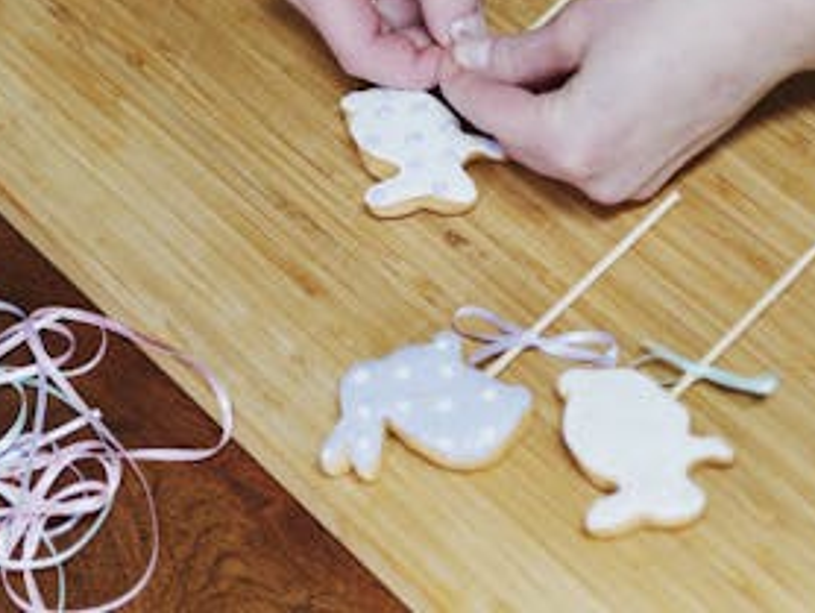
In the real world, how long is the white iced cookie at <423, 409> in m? About 0.069 meters.
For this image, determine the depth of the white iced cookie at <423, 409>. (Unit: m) About 1.088 meters.
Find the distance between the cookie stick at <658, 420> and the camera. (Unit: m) About 1.084 meters.
